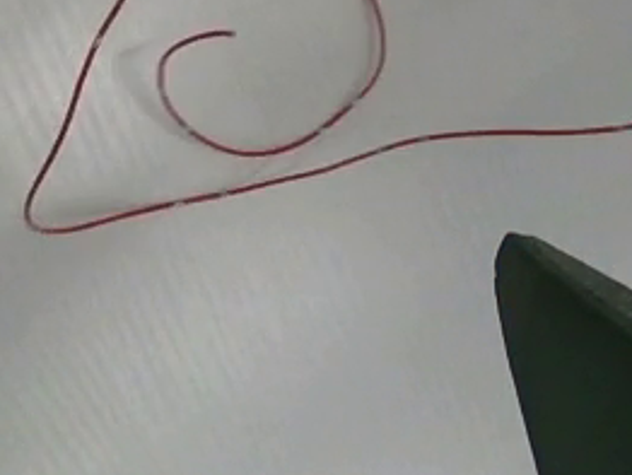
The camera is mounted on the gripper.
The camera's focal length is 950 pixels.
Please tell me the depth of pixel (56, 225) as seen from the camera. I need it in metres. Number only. 0.26
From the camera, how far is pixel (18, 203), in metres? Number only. 0.25
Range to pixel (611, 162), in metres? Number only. 0.35
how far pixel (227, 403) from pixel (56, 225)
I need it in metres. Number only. 0.08
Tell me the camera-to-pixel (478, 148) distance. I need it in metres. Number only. 0.32
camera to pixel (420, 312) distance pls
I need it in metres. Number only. 0.32
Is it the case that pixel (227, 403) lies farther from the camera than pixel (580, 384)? Yep
